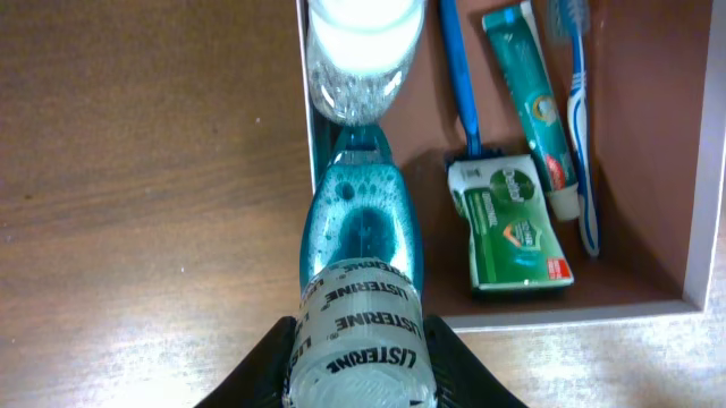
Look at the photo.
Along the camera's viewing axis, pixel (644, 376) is 301 millimeters out.
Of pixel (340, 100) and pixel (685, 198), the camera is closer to pixel (340, 100).
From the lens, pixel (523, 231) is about 224 millimeters away.
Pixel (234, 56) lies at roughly 262 millimeters from the camera.
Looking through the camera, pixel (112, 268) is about 293 millimeters away.
